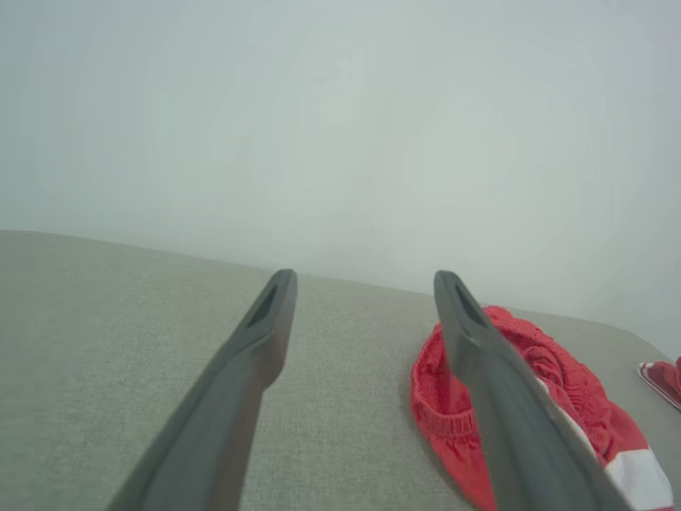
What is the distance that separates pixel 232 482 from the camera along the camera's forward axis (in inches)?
2.42

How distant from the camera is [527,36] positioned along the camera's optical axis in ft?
1.784

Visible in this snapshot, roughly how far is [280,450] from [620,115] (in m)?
0.788

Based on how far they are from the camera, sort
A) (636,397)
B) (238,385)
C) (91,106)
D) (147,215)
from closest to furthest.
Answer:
1. (238,385)
2. (636,397)
3. (91,106)
4. (147,215)

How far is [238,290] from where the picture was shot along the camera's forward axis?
384 mm

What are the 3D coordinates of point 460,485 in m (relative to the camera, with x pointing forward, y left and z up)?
(0.223, -0.082, -0.159)

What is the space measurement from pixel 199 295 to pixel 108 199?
1.108ft

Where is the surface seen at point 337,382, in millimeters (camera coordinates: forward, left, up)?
(287, 2, -108)

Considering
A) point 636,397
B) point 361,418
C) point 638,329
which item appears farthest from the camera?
point 638,329

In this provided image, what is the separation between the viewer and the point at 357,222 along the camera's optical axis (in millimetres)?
633

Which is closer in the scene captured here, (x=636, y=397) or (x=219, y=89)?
(x=636, y=397)

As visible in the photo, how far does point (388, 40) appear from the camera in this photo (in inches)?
20.64

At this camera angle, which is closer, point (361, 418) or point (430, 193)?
point (361, 418)

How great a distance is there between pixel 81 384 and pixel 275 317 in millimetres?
230

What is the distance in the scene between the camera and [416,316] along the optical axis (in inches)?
16.86

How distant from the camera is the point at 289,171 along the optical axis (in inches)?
22.92

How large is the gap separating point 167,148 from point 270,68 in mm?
201

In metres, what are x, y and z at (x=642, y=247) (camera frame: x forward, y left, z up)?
(0.734, -0.685, 0.020)

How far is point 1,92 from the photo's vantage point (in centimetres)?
48.6

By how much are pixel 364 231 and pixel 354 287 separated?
197 mm

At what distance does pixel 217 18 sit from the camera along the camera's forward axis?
48.8cm

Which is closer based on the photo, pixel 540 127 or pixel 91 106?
pixel 91 106

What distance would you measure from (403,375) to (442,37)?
1.668 ft
